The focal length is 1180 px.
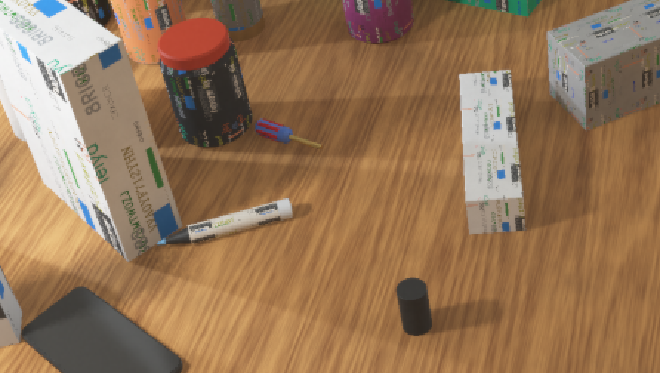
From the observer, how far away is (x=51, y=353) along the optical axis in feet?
3.227

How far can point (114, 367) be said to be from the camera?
0.961 m

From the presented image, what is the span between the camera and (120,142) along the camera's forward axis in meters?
0.994

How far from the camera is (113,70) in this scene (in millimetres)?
954

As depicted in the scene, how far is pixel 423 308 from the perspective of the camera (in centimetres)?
93.2

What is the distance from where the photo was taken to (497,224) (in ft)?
3.323

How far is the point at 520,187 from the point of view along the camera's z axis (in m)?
0.999

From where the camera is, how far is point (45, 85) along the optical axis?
0.970 metres

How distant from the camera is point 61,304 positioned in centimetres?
102.5
